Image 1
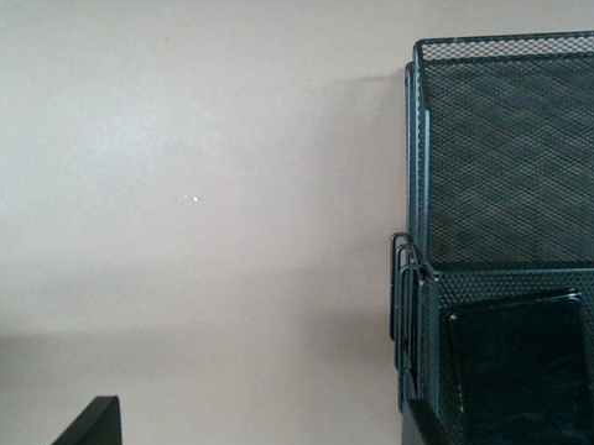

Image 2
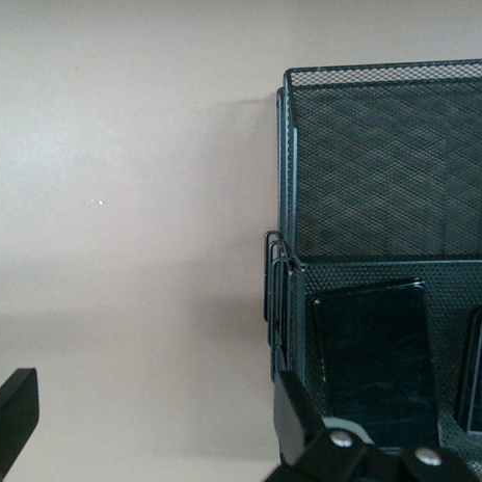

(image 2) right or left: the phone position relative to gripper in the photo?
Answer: right
